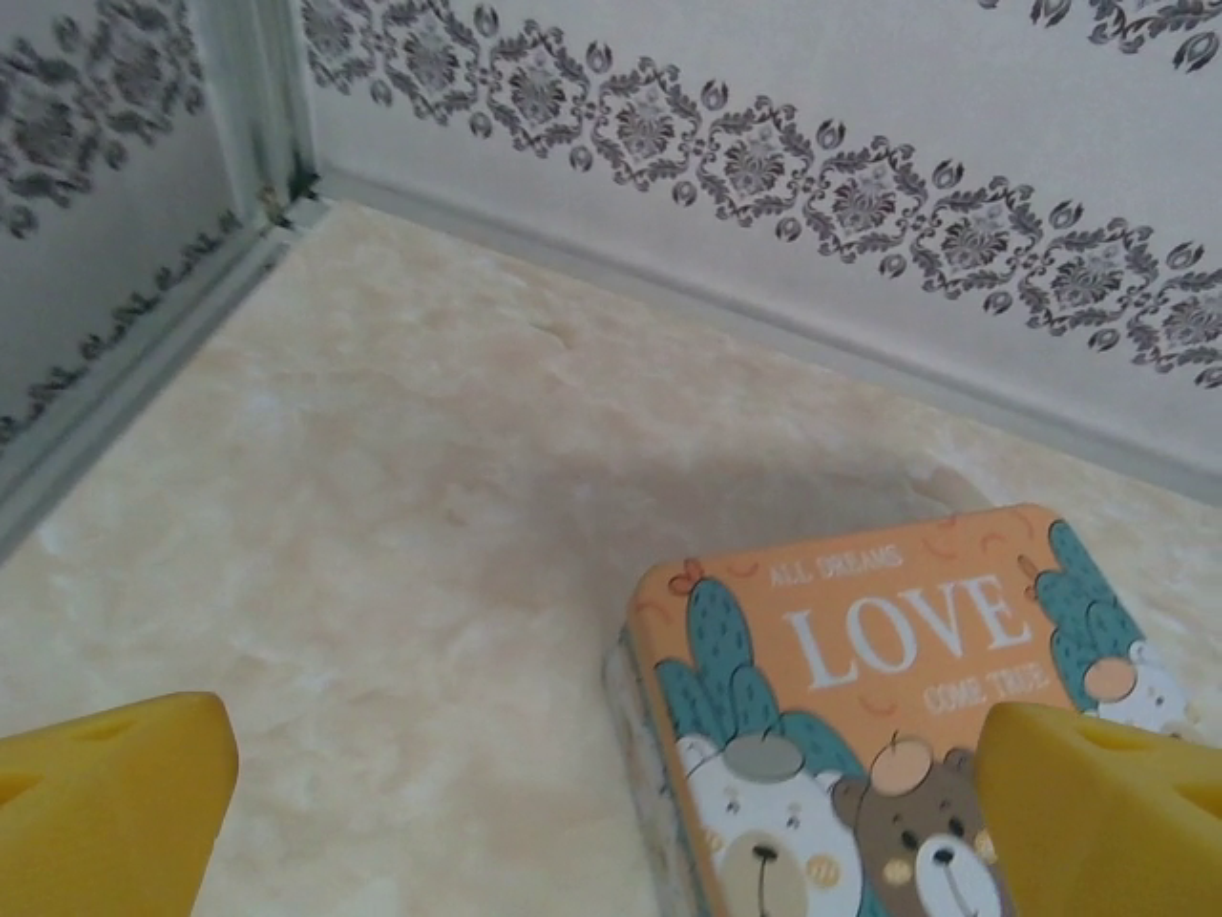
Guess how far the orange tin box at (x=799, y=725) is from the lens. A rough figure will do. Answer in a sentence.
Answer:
The orange tin box at (x=799, y=725) sits about 22cm away.
